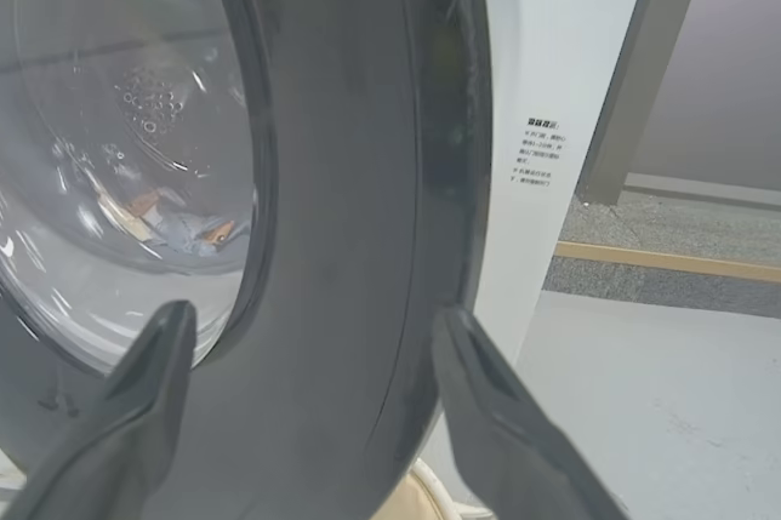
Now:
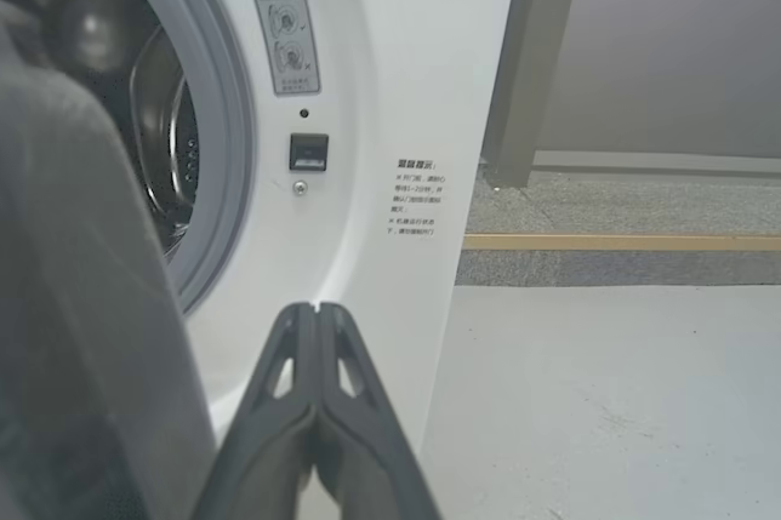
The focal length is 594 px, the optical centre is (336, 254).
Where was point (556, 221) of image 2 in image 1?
[642, 238]
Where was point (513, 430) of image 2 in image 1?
[582, 421]
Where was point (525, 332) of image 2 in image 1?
[601, 338]
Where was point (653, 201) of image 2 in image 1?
[744, 232]
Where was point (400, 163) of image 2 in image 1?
[530, 121]
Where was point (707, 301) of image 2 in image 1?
out of view
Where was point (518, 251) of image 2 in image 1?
[602, 262]
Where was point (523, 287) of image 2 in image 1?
[603, 299]
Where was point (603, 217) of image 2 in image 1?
[691, 240]
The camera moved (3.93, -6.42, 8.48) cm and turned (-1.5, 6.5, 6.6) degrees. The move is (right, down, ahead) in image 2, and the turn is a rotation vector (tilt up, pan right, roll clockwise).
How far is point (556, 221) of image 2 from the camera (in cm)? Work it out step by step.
Match in image 1: (642, 238)
Lens distortion: small
Without the rotation = (642, 238) rotated by (1.5, -6.5, -6.6) degrees = (557, 194)
Shift in y = 194 - 221 = -27 px
Pixels from centre = 194 - 254 = -60 px
Depth = (focal length × move down - pixels from centre × move ahead) / shift = (594 × (-6.42) - (-60) × 8.48) / (-27) = (-3813.48 - (-508.8)) / (-27) = -3304.68 / (-27) = 122.4 cm
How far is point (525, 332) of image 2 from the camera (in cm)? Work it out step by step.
Match in image 1: (601, 338)
Lens distortion: small
Without the rotation = (601, 338) rotated by (1.5, -6.5, -6.6) degrees = (530, 293)
Shift in y = 293 - 332 = -39 px
Pixels from centre = 293 - 254 = 39 px
Depth = (focal length × move down - pixels from centre × move ahead) / shift = (594 × (-6.42) - 39 × 8.48) / (-39) = (-3813.48 - 330.72) / (-39) = -4144.2 / (-39) = 106.3 cm
